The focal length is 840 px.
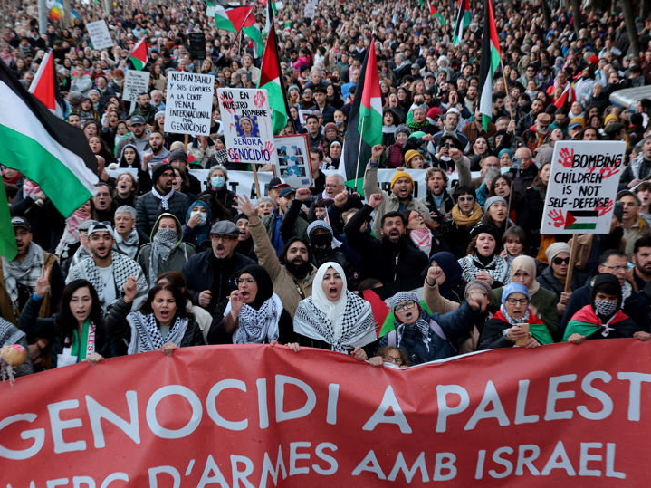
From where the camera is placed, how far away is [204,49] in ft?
79.4

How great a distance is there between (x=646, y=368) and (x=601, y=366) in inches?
9.4

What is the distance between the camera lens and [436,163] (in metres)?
10.1

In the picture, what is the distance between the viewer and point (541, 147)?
1029 cm

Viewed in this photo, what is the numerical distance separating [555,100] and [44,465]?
13.0 meters

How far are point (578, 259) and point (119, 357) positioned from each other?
147 inches

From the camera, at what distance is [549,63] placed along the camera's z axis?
2002cm

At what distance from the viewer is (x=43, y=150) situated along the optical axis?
5.75 metres

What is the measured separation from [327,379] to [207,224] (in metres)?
3.01

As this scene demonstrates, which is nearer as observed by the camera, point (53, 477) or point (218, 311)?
point (53, 477)

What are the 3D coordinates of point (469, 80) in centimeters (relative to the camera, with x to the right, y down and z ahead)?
(285, -324, 1657)

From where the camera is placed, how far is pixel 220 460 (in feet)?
15.0

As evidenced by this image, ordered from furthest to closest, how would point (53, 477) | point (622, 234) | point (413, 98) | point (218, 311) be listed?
1. point (413, 98)
2. point (622, 234)
3. point (218, 311)
4. point (53, 477)

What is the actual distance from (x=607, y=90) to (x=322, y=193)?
24.3 feet

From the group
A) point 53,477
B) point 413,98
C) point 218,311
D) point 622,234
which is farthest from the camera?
point 413,98

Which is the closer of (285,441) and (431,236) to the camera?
(285,441)

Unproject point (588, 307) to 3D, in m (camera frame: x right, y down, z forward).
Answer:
(1.60, 0.39, 5.11)

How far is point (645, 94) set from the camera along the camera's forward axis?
13164 mm

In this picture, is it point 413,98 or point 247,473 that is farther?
point 413,98

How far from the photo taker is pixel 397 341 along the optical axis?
516 centimetres

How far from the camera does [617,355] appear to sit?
4.69 meters

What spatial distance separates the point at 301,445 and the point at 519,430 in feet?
3.97

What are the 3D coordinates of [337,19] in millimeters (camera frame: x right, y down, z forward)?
(554, -10554, 39376)
